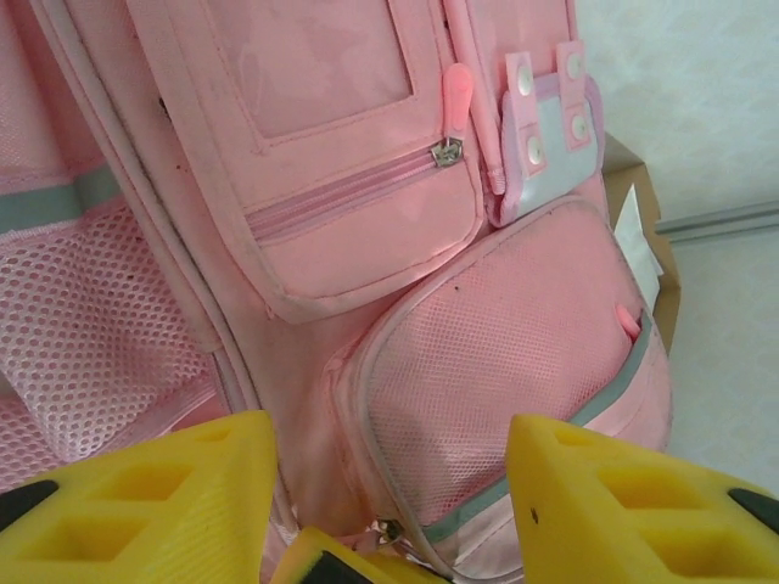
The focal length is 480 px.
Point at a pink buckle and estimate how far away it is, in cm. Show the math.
Position in the image: (517, 61)
Edge pixels: (516, 54), (534, 174)
Apparent size = √((534 − 516)² + (174 − 54)²) = 121 px
Real size ≈ 5.7 cm
Depth = focal length × real size / apparent size = 480 × 5.7 / 121 = 22.6 cm
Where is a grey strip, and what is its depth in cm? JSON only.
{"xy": [39, 207], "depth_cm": 12.9}
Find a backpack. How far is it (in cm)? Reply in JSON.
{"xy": [356, 242], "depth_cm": 17.7}
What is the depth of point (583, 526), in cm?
6.0
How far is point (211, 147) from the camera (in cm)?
14.4
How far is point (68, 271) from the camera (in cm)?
13.6
